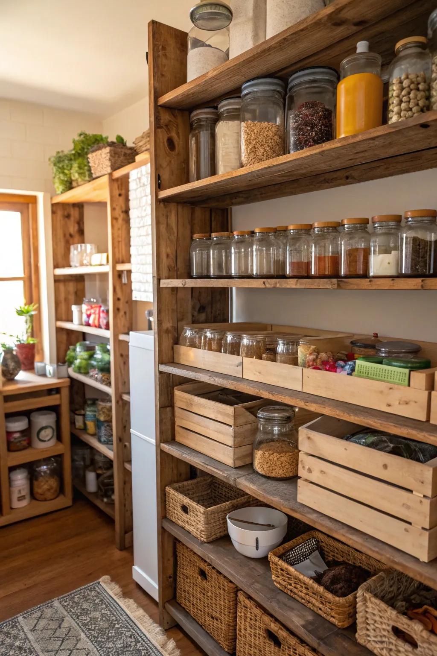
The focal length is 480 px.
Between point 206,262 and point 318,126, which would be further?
point 206,262

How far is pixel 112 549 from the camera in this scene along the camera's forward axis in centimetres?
271

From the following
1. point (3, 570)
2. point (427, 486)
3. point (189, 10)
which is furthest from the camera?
point (3, 570)

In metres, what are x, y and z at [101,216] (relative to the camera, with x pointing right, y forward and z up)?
(-0.87, 3.60, 0.83)

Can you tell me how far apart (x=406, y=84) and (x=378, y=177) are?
47 centimetres

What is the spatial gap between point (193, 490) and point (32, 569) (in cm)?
113

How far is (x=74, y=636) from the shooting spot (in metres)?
2.04

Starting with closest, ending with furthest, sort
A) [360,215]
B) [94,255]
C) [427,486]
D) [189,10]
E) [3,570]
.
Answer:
[427,486]
[360,215]
[189,10]
[3,570]
[94,255]

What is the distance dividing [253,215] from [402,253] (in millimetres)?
958

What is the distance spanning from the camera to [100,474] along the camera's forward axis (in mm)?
3209

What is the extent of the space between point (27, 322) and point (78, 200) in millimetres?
919

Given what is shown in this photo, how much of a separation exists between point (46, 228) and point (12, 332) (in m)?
0.80

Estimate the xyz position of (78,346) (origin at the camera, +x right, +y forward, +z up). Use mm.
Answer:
(-954, 3299, -124)

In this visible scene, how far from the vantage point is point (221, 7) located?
158 cm

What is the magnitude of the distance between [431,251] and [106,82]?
7.55ft

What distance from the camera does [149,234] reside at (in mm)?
2389

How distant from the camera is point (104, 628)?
2092 millimetres

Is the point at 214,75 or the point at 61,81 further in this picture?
the point at 61,81

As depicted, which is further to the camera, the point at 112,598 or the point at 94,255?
the point at 94,255

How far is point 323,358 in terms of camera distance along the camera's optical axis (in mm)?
1439

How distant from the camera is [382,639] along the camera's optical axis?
1.24 meters

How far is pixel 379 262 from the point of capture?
4.04ft

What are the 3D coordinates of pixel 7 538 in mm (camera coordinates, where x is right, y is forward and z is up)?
(-1231, 2826, -1231)
